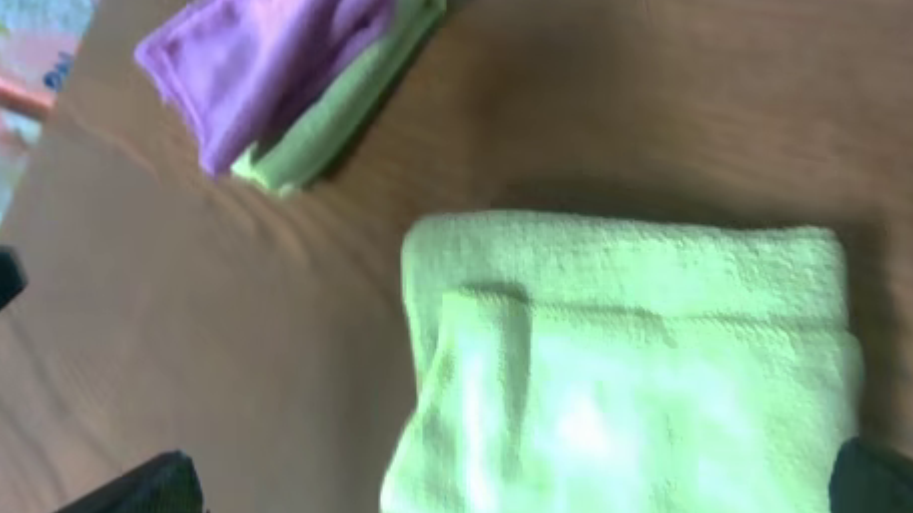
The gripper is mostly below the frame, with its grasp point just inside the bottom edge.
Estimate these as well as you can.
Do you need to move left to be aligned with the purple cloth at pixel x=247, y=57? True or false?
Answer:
True
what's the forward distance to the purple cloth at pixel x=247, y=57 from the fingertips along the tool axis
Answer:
30.5 cm
